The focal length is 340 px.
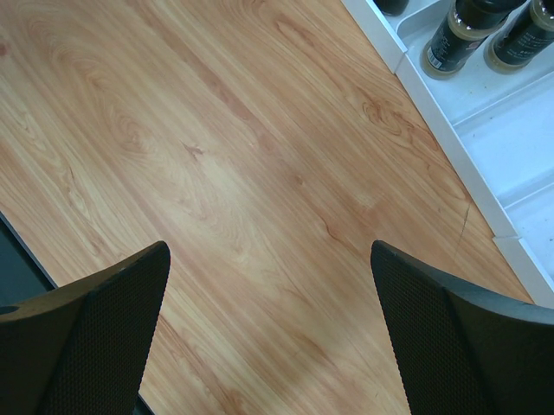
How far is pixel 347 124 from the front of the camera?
1.074 ft

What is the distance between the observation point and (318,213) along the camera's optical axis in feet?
1.06

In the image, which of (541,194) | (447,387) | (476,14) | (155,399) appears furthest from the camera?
(155,399)

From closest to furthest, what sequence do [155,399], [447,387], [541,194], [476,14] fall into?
[447,387]
[476,14]
[541,194]
[155,399]

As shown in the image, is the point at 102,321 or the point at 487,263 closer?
the point at 102,321

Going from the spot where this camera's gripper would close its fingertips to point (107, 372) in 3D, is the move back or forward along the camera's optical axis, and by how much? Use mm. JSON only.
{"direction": "back", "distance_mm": 55}

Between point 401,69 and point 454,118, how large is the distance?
6.8 cm

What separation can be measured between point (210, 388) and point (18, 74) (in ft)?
1.31

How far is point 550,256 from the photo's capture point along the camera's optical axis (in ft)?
0.96

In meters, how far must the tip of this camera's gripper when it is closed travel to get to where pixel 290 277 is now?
0.18

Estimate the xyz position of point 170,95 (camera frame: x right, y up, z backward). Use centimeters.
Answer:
(-10.7, 11.6, -35.1)

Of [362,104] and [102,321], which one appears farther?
[362,104]

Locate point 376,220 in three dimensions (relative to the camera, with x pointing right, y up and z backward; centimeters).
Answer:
(9.7, -1.4, -31.7)

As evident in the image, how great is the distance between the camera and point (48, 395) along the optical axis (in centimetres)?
7.2

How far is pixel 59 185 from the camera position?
1.174 ft

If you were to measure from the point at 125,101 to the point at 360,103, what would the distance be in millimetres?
246

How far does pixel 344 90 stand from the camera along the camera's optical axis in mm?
330

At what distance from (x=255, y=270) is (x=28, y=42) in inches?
14.28

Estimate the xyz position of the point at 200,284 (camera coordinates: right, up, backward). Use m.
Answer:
(-0.072, -0.077, -0.332)

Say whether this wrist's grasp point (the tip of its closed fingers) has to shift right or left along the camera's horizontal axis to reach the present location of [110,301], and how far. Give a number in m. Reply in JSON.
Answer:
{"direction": "left", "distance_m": 0.046}

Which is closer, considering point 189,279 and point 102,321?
point 102,321

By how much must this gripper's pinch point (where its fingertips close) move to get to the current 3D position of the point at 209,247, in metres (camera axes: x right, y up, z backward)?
(-0.062, -0.021, -0.185)

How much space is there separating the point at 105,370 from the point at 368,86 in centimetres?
31.9

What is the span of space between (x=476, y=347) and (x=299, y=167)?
266mm

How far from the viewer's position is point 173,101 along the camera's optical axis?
0.35 metres

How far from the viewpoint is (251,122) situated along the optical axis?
33.9 cm

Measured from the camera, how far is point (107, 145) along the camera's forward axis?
1.164 ft
